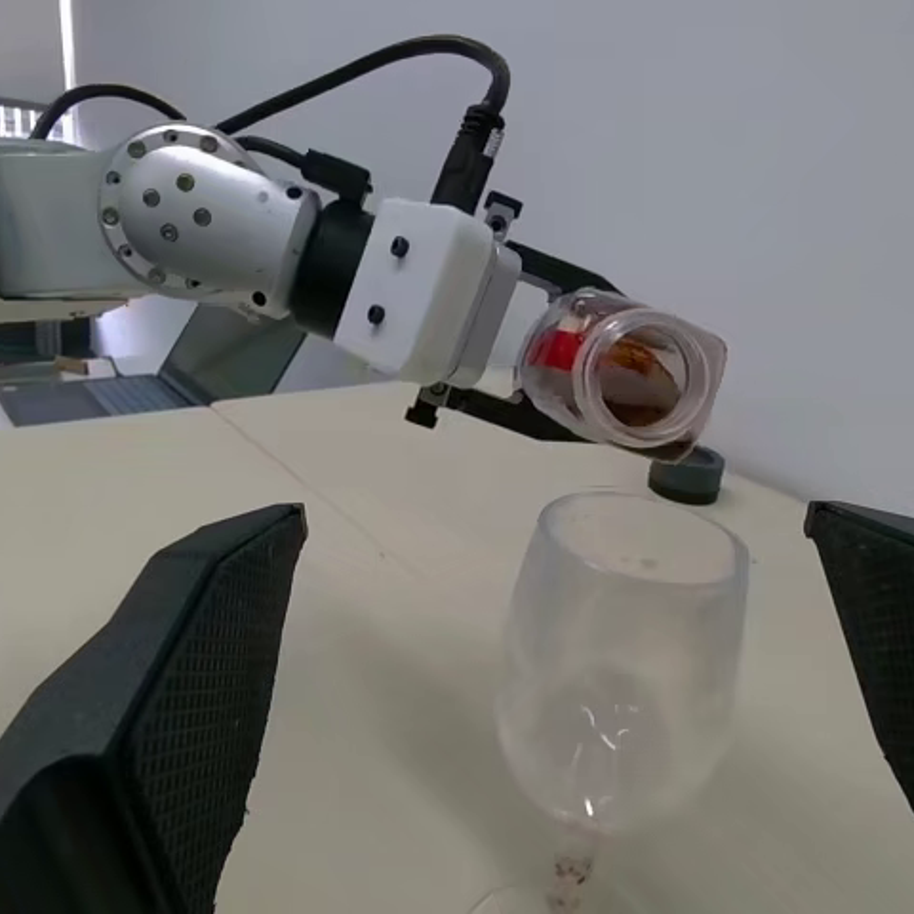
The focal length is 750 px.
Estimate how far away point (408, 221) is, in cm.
21.1
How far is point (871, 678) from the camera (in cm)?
8.8
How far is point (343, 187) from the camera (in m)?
0.25
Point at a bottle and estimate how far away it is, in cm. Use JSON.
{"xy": [612, 366], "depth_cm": 21.8}
